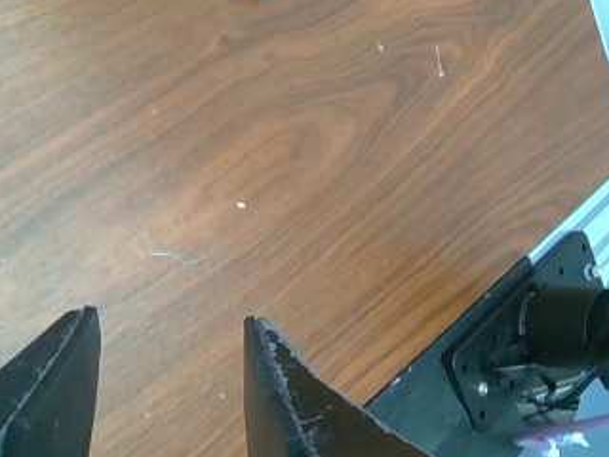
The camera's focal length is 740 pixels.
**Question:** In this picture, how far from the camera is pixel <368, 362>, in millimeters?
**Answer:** Somewhere near 512 millimeters.

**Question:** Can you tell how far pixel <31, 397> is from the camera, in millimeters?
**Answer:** It's 93 millimeters away.

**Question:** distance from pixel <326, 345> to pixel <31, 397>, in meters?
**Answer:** It comes to 0.401 meters.

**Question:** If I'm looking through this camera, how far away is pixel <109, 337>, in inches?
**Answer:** 15.3 inches or so.

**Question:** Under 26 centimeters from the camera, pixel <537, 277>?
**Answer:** No.

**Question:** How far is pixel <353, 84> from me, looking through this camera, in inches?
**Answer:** The depth is 20.0 inches.

